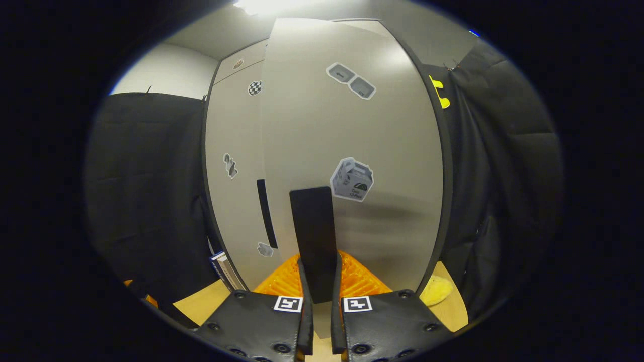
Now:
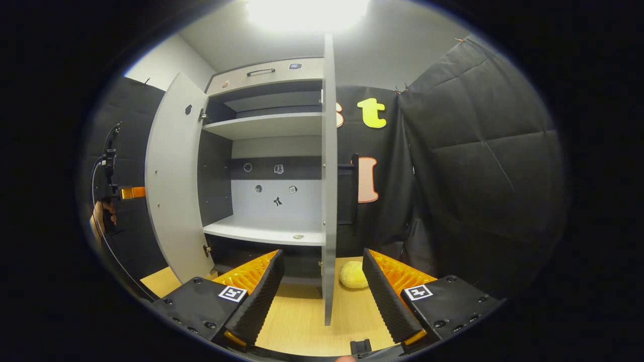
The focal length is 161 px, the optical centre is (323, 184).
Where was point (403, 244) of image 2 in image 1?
[473, 245]
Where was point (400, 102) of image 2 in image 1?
[455, 80]
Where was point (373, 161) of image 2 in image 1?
hidden
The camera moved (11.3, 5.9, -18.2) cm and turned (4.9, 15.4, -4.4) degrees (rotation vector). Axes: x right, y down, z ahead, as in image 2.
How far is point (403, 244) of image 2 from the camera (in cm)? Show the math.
Same point in image 1: (473, 245)
Lens distortion: too large to triangulate
Depth ≈ 86.4 cm
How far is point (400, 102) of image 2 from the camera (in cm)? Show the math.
Same point in image 1: (455, 80)
Lens distortion: too large to triangulate
Depth ≈ 88.9 cm
